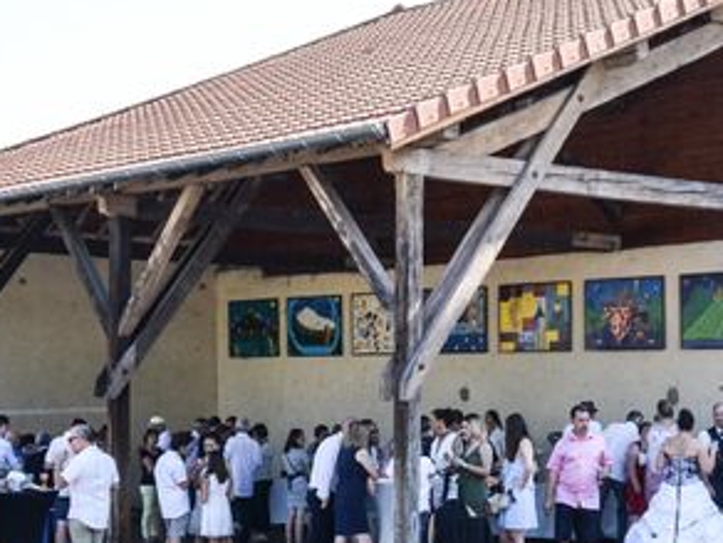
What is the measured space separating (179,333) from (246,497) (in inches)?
277

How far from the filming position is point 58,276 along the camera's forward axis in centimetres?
2579

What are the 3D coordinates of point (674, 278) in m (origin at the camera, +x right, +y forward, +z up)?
(3.88, 20.73, -0.09)

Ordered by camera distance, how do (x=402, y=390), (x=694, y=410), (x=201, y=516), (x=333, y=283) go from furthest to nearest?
(x=333, y=283)
(x=694, y=410)
(x=201, y=516)
(x=402, y=390)

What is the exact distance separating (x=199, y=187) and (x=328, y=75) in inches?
118

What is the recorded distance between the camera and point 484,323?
23.2 metres

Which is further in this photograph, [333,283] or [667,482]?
[333,283]

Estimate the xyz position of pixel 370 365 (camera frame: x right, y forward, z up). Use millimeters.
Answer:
(128, 24691, -1376)

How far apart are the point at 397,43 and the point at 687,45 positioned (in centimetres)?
534

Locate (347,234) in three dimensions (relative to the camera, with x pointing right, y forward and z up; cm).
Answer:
(-11, 1431, 31)

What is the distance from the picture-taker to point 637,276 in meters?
21.2

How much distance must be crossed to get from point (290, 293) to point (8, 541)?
41.2ft

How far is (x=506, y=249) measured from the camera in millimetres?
22406

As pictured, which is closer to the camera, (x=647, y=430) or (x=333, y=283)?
(x=647, y=430)

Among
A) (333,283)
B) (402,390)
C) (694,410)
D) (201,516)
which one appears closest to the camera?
(402,390)

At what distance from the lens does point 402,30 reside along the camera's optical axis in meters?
22.1

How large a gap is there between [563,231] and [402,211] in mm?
8260

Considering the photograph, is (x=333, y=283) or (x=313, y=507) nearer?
(x=313, y=507)

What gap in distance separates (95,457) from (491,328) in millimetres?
10097

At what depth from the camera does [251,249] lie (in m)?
25.6

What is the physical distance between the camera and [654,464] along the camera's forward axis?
16001 millimetres

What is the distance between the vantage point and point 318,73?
19.0 m

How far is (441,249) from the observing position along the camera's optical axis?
24112 millimetres
